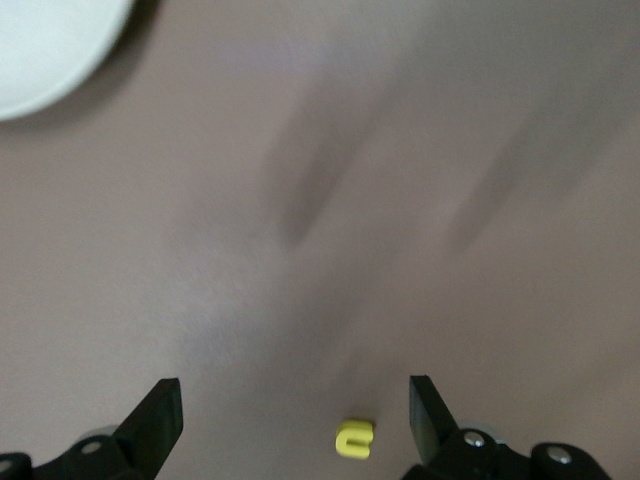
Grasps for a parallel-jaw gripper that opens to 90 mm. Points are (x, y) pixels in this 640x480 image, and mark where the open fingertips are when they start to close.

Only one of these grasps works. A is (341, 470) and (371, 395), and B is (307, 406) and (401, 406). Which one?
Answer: A

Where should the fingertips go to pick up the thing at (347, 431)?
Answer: [[321, 432], [387, 437]]

